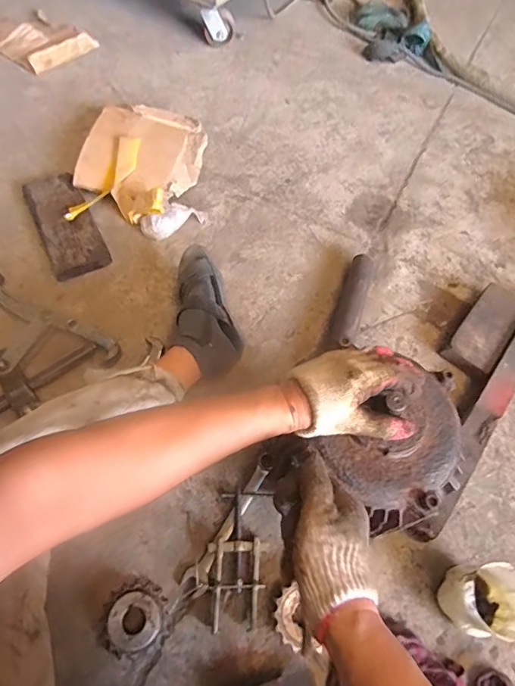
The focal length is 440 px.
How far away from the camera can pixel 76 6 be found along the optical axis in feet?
5.097

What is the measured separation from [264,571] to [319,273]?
619 millimetres

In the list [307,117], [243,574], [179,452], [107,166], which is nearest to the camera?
[179,452]

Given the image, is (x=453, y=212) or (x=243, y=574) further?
(x=453, y=212)

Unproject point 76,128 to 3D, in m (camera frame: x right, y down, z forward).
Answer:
(-0.484, -0.573, 1.180)

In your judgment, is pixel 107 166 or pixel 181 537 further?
pixel 107 166

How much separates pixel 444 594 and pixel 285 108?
127.5cm

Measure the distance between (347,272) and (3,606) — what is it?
2.706 feet

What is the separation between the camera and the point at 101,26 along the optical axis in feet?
4.948

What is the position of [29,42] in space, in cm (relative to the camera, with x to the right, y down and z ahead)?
(-72.4, -95.4, 140.1)

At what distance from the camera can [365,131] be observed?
1.280 meters

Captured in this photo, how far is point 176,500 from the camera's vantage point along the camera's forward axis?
73.4 centimetres

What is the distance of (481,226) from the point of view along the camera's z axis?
44.30 inches

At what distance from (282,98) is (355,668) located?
1410 mm

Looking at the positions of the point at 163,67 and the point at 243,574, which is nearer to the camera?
the point at 243,574

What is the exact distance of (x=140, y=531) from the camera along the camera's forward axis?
0.711 m

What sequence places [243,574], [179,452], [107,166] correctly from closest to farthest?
[179,452]
[243,574]
[107,166]

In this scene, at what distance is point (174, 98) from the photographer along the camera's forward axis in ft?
4.347

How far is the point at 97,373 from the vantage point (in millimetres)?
681

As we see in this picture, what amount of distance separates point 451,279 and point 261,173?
556mm

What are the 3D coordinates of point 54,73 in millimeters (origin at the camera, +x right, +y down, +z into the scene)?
(-623, -828, 1355)

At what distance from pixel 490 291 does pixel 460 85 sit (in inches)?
34.68

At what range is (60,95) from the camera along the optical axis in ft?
4.349
